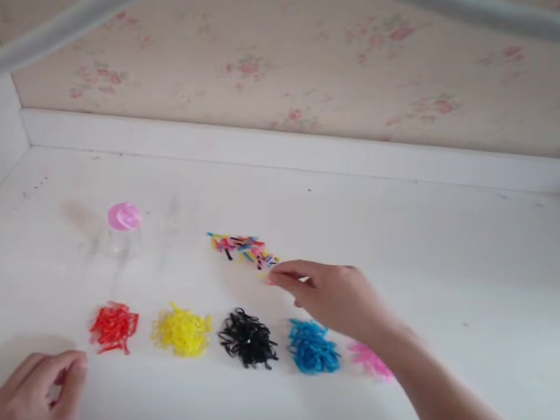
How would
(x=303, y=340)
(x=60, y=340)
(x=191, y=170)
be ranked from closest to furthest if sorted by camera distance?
(x=60, y=340) → (x=303, y=340) → (x=191, y=170)

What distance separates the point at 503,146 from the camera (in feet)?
2.704

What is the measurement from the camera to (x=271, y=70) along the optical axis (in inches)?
20.91

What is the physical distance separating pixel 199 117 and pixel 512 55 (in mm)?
462

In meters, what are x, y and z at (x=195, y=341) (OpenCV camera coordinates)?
(-0.098, 0.196, 0.381)

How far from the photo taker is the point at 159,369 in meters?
0.356

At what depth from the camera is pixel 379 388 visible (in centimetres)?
42.7

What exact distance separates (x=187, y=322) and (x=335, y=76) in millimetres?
515

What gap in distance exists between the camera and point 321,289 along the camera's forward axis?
366 mm

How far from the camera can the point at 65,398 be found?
0.892 ft

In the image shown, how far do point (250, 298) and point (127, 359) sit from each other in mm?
180

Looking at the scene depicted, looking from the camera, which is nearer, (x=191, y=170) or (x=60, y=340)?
(x=60, y=340)

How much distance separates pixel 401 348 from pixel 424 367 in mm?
20

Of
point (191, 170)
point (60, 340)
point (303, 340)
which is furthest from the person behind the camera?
point (191, 170)

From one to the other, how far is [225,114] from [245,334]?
455mm

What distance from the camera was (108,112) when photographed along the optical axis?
0.541 meters

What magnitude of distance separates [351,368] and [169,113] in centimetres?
55.0

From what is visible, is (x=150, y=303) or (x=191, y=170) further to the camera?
(x=191, y=170)

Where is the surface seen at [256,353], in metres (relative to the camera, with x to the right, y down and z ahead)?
(-0.032, 0.217, 0.406)

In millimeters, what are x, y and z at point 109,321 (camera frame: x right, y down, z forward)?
(-191, 168, 353)

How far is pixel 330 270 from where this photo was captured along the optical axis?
370 mm

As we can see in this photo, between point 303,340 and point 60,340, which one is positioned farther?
point 303,340

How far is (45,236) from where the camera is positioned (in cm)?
42.8
